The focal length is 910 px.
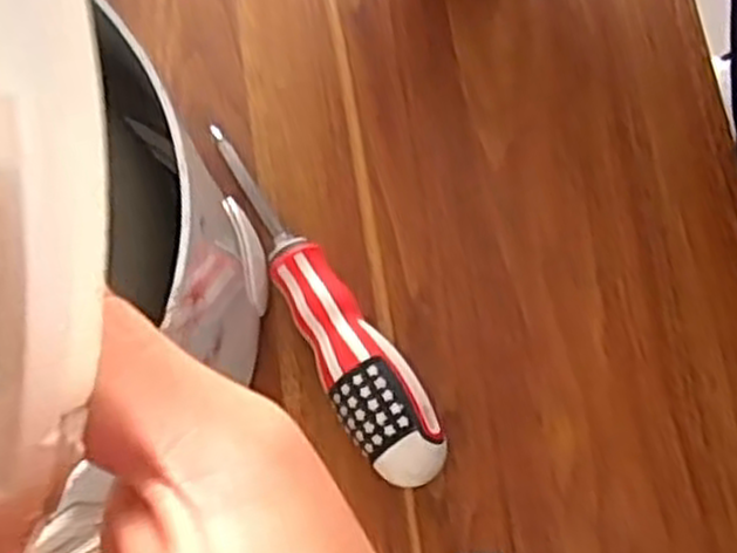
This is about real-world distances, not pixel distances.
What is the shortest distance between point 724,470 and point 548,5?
23.4 cm

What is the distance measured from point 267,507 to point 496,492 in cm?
27.3

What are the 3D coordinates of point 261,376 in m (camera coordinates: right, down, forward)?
(-0.047, 0.044, 0.408)

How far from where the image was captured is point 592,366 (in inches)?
15.89

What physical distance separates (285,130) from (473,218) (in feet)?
0.325

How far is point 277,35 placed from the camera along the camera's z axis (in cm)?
44.8

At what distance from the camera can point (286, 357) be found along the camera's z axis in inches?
16.09

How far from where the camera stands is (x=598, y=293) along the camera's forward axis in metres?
0.413

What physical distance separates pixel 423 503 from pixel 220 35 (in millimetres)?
243

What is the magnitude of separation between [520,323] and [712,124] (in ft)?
0.448

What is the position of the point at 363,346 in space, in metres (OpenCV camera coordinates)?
(-0.002, 0.029, 0.377)

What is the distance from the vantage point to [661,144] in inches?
16.89

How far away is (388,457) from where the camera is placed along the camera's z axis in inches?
14.30

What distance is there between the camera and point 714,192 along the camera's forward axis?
0.421 metres

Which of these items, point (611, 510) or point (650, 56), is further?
point (650, 56)

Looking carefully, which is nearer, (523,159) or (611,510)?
(611,510)

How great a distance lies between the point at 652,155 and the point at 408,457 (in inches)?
7.39

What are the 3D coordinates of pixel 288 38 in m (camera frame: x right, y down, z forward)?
(-0.039, -0.116, 0.448)

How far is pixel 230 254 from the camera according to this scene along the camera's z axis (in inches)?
15.47

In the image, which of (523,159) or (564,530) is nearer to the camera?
(564,530)

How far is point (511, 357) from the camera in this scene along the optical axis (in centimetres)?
40.4
